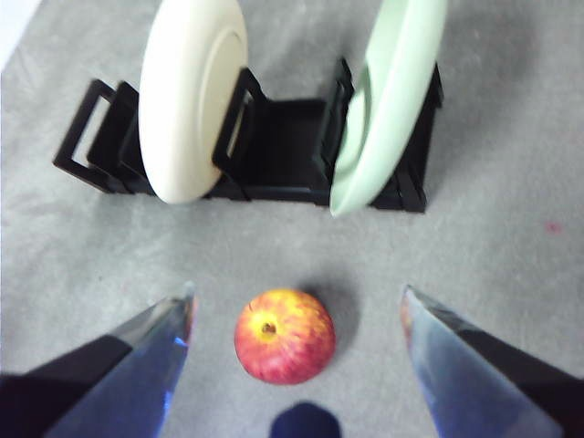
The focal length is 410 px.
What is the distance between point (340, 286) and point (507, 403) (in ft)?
0.898

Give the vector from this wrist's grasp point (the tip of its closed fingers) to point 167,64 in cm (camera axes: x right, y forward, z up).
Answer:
(-8.7, 14.1, 12.8)

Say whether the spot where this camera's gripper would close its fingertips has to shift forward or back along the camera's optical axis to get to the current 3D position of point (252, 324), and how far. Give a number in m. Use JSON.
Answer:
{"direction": "forward", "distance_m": 0.169}

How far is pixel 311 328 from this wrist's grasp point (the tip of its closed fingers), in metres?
0.164

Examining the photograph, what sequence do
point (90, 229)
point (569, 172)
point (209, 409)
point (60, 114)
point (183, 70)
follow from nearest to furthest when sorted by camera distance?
1. point (183, 70)
2. point (569, 172)
3. point (209, 409)
4. point (90, 229)
5. point (60, 114)

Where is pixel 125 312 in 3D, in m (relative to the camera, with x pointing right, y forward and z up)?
(-0.182, 0.434, -0.100)

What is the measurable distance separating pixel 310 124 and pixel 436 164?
13.9 centimetres

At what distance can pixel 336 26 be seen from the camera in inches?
18.62

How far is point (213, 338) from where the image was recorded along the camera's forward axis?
1.252ft

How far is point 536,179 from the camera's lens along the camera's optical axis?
0.320 meters

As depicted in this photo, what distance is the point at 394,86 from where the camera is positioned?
21.2 centimetres

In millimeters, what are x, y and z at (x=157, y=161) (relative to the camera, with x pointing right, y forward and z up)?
(-103, 300, 41)

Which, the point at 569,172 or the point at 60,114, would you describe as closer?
the point at 569,172

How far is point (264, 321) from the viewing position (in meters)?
0.300

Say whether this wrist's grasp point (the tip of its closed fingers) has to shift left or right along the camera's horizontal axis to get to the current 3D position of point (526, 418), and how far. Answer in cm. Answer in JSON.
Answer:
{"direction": "right", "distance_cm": 4.1}

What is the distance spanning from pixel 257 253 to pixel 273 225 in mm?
31

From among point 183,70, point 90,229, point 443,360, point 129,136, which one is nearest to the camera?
point 443,360

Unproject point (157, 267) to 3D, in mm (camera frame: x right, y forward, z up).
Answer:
(-151, 439, -54)

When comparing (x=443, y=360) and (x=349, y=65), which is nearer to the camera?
(x=443, y=360)

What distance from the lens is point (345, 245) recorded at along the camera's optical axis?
1.198ft

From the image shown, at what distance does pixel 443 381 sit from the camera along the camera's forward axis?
0.104m

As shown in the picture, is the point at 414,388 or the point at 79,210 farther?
the point at 79,210

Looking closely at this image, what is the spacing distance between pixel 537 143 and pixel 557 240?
8.2 centimetres

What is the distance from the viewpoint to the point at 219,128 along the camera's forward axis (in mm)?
374

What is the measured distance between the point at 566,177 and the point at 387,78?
190mm

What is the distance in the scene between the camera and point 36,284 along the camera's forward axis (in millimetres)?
510

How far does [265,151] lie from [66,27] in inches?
22.21
